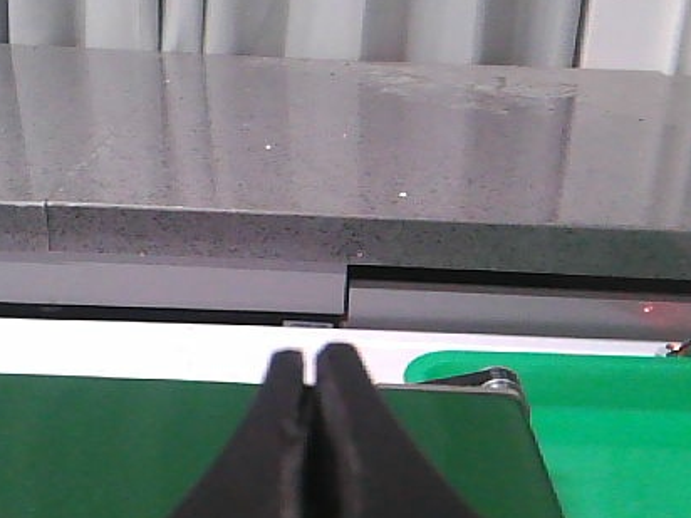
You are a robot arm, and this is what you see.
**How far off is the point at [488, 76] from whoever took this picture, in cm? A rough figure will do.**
About 110 cm.

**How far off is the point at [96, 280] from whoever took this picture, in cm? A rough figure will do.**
About 63 cm.

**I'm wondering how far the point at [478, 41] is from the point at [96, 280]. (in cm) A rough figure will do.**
About 73 cm.

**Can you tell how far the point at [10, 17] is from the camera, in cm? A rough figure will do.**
About 113 cm.

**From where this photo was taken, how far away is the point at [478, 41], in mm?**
About 1162 mm.

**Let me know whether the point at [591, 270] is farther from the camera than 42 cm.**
Yes.

